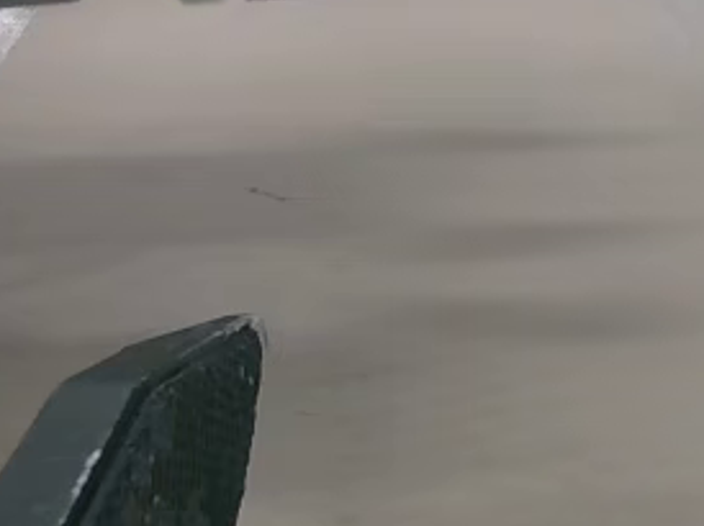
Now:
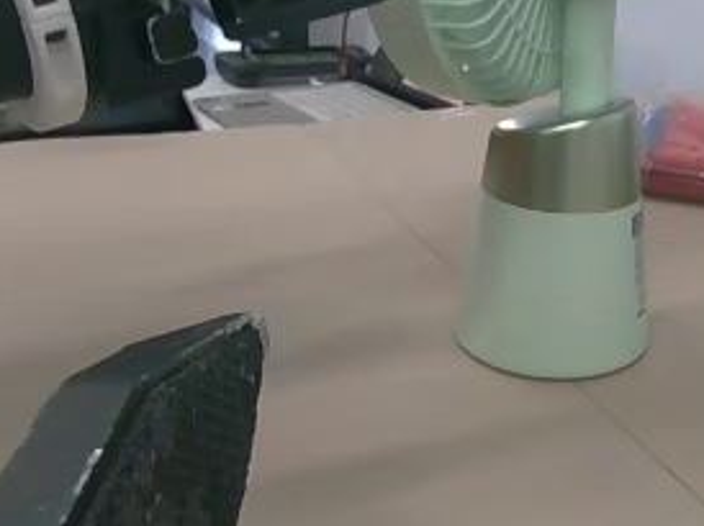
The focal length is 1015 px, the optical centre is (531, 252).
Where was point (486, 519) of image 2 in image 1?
out of view
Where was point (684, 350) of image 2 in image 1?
out of view
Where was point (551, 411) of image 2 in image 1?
out of view
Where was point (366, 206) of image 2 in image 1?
[701, 59]
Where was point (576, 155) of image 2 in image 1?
out of view
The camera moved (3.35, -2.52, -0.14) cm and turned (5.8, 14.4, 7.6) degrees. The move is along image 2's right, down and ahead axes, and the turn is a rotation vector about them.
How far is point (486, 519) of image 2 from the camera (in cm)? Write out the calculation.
Same point in image 1: out of view, so can't triangulate
Depth: about 31.5 cm
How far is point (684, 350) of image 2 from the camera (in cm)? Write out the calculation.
Same point in image 1: out of view, so can't triangulate
Depth: about 42.8 cm
